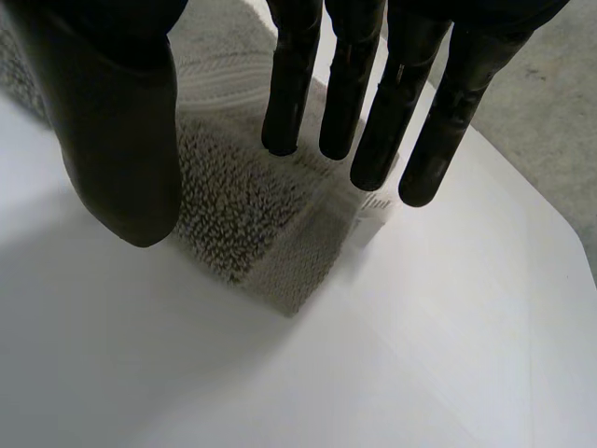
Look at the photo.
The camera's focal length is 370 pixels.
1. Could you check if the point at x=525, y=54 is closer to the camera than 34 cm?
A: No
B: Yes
A
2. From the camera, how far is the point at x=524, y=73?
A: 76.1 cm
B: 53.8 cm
B
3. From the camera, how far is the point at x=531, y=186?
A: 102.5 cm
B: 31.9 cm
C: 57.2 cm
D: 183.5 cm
C
